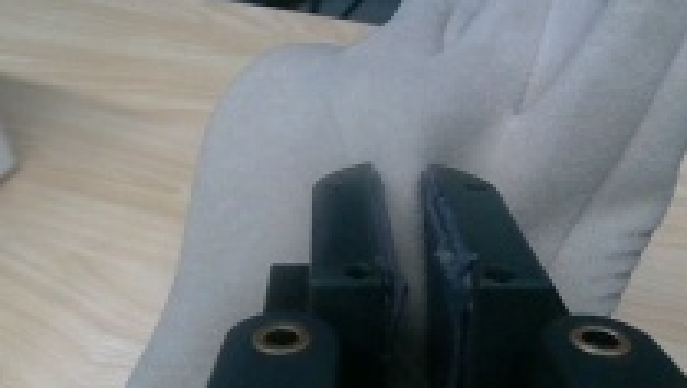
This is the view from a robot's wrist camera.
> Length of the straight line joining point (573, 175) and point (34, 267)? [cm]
29.6 cm.
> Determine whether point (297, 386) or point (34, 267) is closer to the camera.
Point (297, 386).
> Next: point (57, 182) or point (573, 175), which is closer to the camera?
Point (573, 175).
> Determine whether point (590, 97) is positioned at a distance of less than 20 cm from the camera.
Yes.
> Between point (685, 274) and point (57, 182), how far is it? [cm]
31.9 cm.
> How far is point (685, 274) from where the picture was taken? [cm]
32.3 cm.
